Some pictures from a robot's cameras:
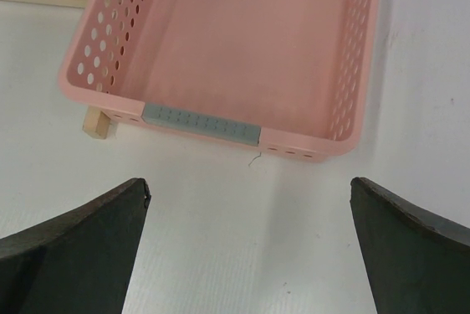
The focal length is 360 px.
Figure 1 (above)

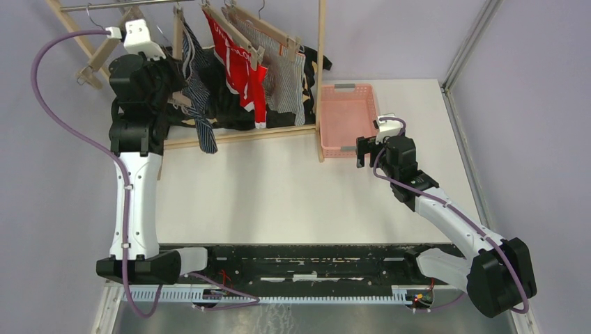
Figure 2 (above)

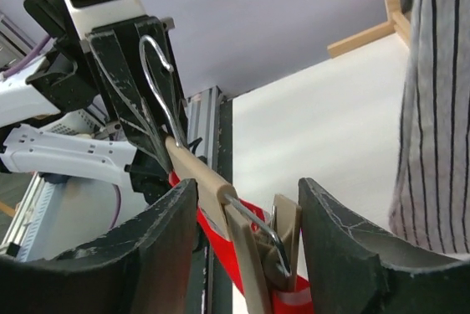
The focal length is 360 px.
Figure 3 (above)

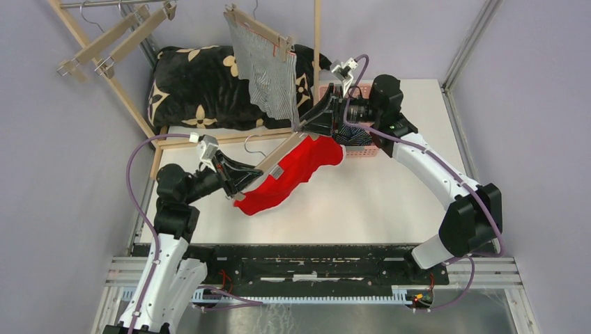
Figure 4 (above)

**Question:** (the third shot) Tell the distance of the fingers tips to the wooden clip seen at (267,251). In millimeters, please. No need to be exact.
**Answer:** 28 millimetres

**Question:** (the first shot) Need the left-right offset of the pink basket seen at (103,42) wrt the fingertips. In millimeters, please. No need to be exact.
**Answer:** 117 millimetres to the left

